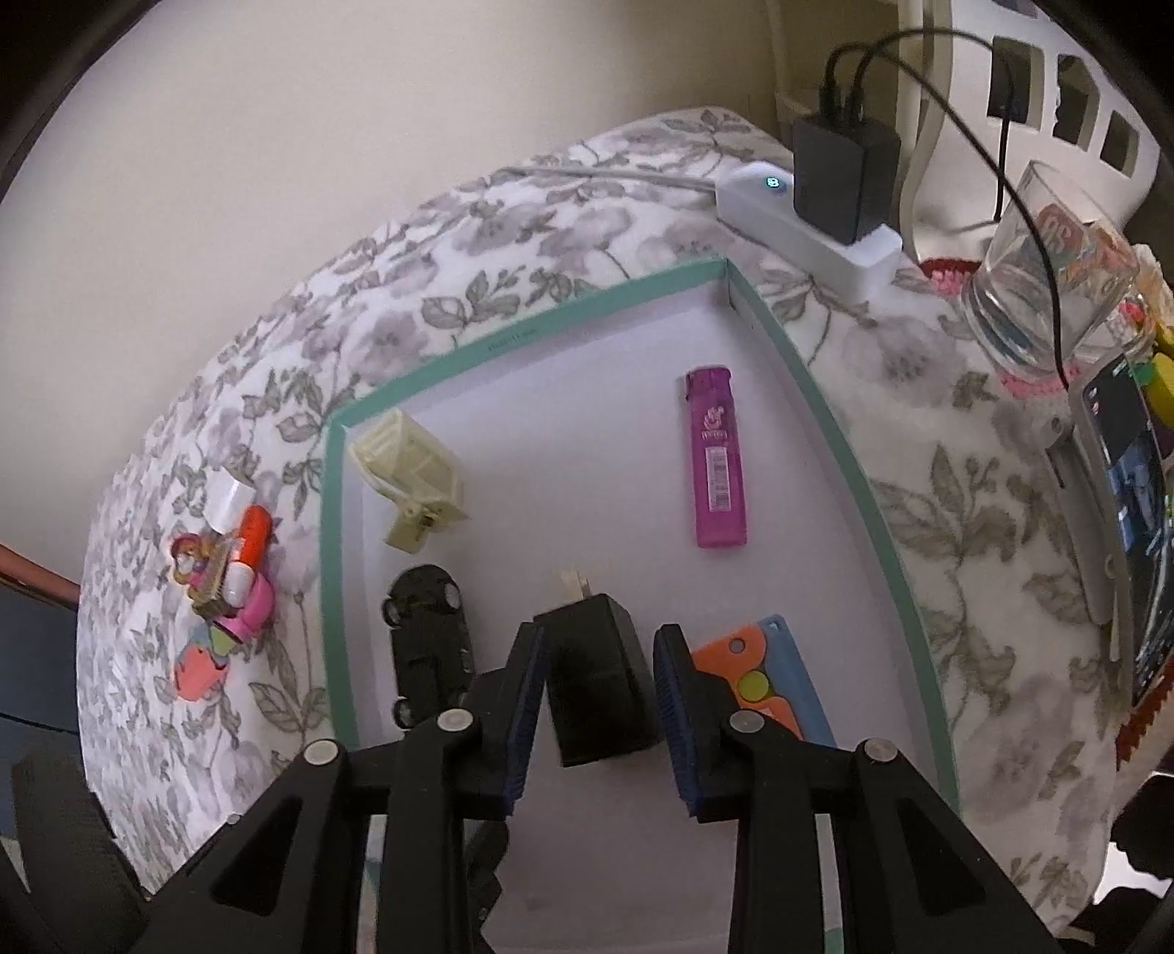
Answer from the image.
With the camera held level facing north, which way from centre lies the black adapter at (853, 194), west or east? east
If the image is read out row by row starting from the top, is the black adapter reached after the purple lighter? no
